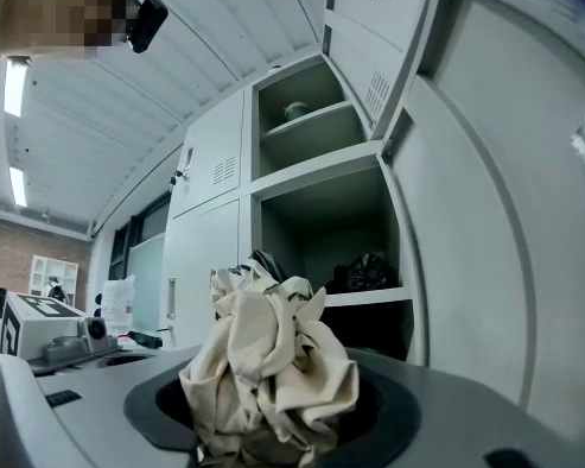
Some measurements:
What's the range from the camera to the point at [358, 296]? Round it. Approx. 27 cm.
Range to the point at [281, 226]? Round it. Approx. 50 cm.
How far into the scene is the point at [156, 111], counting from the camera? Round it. Approx. 126 cm.
